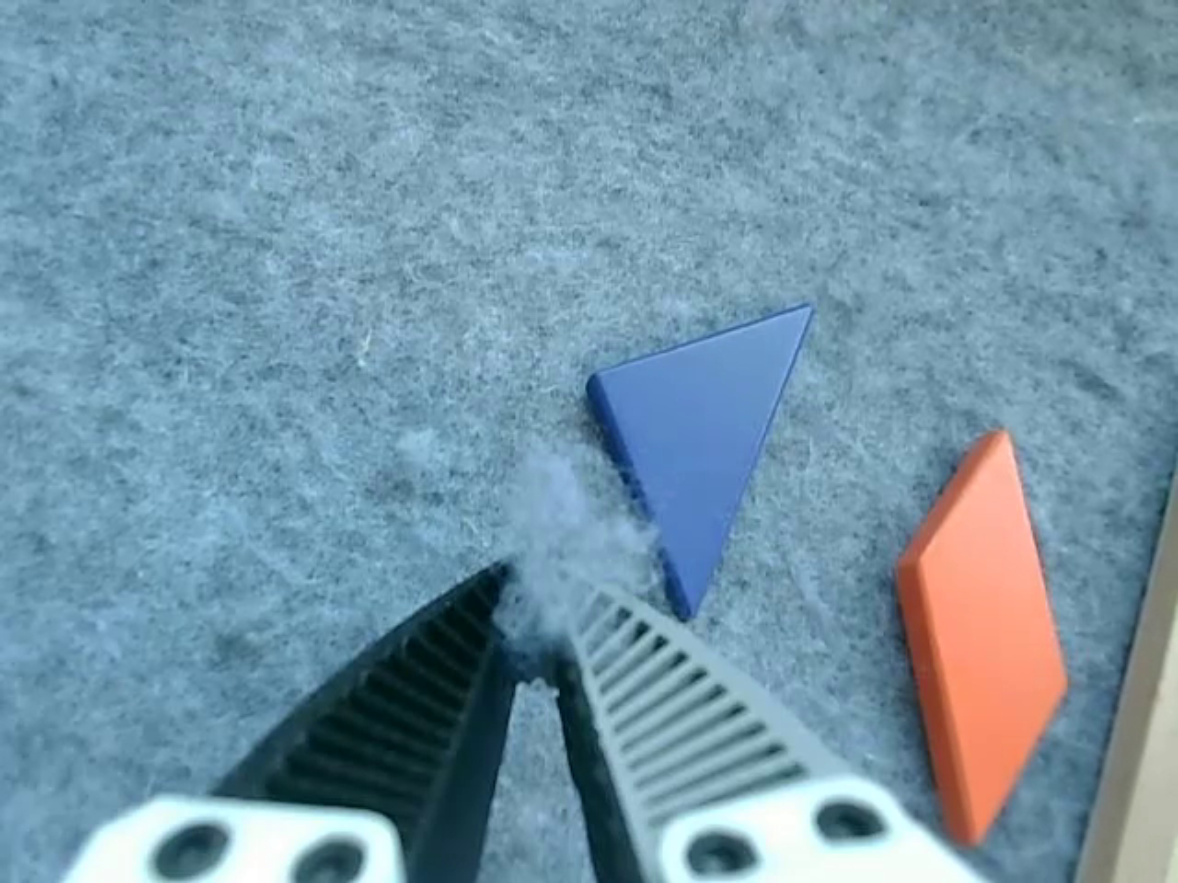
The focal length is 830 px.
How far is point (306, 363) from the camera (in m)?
0.147
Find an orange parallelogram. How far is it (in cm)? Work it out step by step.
Location: (983, 642)
Opposite edges: (909, 652), (1054, 623)
Apparent size = sqrt((1054 - 909)**2 + (652 - 623)**2) = 148 px
True size ~ 2.6 cm
Depth = focal length * true size / apparent size = 830 * 2.6 / 148 = 14.6 cm
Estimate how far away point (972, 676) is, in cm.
14.2
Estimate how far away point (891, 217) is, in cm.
17.1
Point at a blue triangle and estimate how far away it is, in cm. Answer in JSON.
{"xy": [685, 412], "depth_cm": 14.6}
